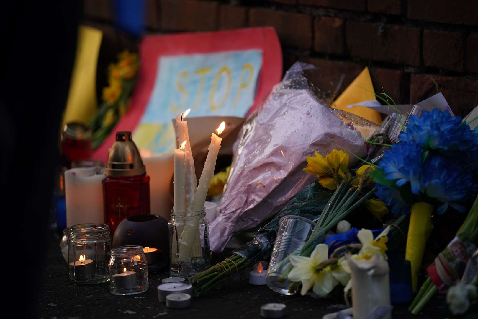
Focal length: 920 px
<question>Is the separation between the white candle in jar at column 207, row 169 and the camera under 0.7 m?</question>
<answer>No</answer>
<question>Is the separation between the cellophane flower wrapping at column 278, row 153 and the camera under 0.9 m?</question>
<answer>No</answer>
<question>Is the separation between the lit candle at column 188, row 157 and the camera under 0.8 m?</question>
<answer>No</answer>
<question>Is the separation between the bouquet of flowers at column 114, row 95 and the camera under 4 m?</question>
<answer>Yes</answer>
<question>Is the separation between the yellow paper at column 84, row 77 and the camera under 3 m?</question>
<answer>Yes</answer>
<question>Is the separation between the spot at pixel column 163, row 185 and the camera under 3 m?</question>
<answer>Yes</answer>
